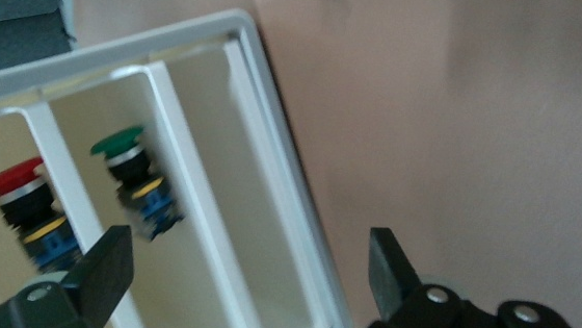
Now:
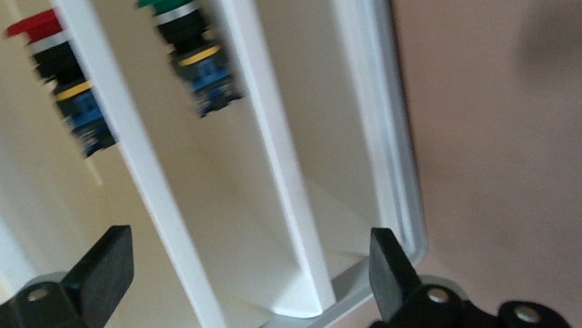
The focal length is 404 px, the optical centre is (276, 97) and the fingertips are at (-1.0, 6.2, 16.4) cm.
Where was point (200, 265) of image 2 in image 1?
out of view
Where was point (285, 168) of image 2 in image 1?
[228, 271]
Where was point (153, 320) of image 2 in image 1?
out of view
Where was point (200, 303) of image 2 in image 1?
out of view
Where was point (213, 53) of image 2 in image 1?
[159, 184]
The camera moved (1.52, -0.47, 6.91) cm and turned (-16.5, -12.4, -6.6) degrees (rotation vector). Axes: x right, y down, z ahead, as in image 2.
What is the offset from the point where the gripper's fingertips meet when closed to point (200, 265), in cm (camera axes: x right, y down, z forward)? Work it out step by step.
Same point in image 1: out of view, so can't triangulate
Depth by eye ≈ 20.7 cm
Right of the camera = (x − centre x) × depth ÷ focal length = (200 − 276) × 20.7 ÷ 404 = -3.9 cm
Down from the camera = (y − centre y) × depth ÷ focal length = (265 − 97) × 20.7 ÷ 404 = 8.6 cm
Offset = (right, down, depth) − fingertips = (-3.9, 8.6, 20.7) − (-1.0, 6.2, 16.4) = (-2.9, 2.4, 4.3) cm
Would the fingertips close on that exact spot? no
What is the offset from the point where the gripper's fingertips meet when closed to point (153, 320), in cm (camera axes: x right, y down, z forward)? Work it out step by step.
Same point in image 1: out of view, so can't triangulate
Depth by eye ≈ 27.4 cm
Right of the camera ≈ -8.5 cm
Down from the camera ≈ 15.3 cm
Offset = (right, down, depth) − fingertips = (-8.5, 15.3, 27.4) − (-1.0, 6.2, 16.4) = (-7.5, 9.1, 11.0) cm
Would the fingertips close on that exact spot? no
